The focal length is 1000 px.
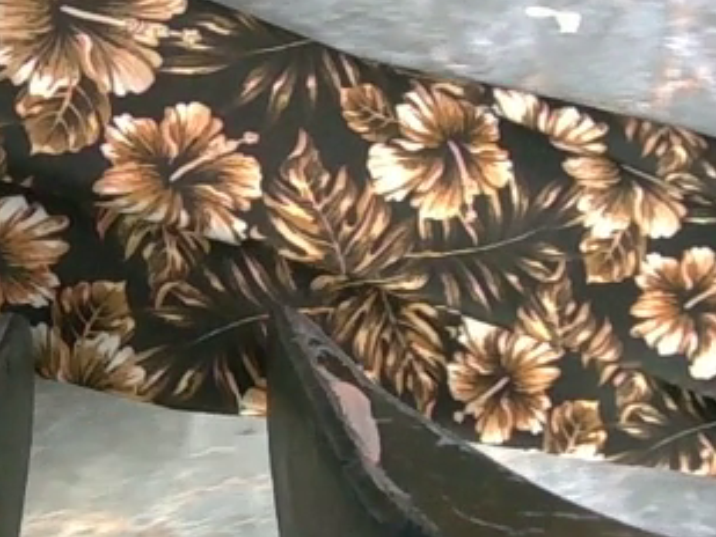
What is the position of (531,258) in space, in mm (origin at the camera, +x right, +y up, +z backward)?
(29, 2, -183)

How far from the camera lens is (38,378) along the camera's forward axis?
0.149 metres

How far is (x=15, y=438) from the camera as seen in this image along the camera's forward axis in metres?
0.124

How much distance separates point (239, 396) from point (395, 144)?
0.048 meters

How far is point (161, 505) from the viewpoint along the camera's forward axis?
164 mm

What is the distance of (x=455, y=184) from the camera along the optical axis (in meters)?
0.174

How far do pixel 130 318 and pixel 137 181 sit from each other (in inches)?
0.84

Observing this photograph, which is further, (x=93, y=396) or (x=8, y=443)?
(x=93, y=396)

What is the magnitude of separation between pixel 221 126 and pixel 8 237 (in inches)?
1.43

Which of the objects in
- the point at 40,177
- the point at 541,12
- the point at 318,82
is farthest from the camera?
the point at 541,12

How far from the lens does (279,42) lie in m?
0.155

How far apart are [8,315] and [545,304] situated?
0.312ft

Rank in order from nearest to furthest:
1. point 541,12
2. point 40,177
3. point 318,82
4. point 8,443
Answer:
point 8,443
point 40,177
point 318,82
point 541,12

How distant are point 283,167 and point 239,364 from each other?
0.032 meters

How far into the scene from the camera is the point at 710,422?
0.208 m

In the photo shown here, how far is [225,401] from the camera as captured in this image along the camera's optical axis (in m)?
0.162

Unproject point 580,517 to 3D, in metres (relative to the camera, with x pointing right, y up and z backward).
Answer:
(0.016, -0.019, -0.083)

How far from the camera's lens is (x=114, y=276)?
148mm

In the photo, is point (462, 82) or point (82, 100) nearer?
point (82, 100)

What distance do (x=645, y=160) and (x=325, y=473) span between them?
0.390ft

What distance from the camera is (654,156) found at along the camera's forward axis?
19.6cm

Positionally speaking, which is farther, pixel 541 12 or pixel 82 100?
pixel 541 12

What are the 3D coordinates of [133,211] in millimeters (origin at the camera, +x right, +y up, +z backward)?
(-34, 8, -147)
